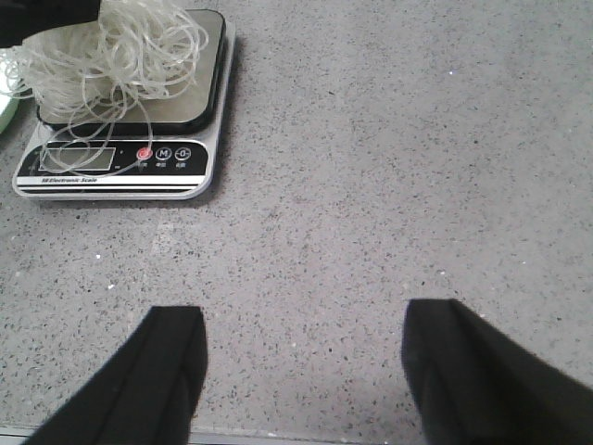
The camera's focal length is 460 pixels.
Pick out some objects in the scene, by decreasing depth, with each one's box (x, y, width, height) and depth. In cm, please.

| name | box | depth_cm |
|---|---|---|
| electronic kitchen scale | [13, 10, 222, 190] | 33.6 |
| white string bundle | [0, 0, 208, 148] | 33.1 |

